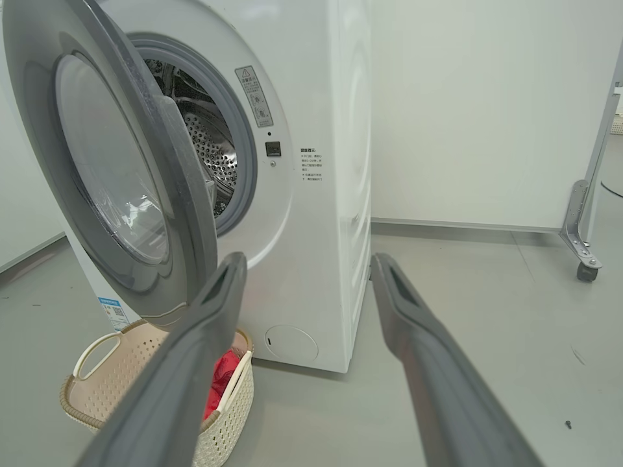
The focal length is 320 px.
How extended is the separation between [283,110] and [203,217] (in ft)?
0.637

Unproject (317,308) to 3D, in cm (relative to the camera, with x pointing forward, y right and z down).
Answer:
(53.1, 0.7, 12.7)

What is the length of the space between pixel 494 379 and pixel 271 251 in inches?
19.40

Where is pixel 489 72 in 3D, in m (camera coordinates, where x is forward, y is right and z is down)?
(0.803, 0.430, -0.391)

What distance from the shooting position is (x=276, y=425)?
0.531m

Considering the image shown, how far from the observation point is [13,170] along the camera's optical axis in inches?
40.75

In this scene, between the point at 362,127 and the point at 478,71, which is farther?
the point at 478,71

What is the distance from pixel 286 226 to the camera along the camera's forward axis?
18.74 inches

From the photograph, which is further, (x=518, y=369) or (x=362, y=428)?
(x=518, y=369)

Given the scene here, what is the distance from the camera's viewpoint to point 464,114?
863 mm

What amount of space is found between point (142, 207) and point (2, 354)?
0.627 meters

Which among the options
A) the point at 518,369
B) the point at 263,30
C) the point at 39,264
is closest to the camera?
the point at 263,30

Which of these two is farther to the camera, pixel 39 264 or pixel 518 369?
pixel 39 264

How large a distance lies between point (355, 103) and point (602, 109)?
2.224ft

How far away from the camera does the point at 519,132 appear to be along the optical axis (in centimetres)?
84.7

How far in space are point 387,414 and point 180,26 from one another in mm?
668

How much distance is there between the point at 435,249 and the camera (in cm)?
104.8

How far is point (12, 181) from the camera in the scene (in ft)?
3.382

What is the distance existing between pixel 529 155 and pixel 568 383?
575 millimetres

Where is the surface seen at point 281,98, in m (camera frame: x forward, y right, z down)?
(0.392, -0.038, -0.164)

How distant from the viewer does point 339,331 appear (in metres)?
0.545

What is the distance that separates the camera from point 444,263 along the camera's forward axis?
967 mm

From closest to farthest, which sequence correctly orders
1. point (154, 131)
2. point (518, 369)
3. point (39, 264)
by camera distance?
point (154, 131) < point (518, 369) < point (39, 264)
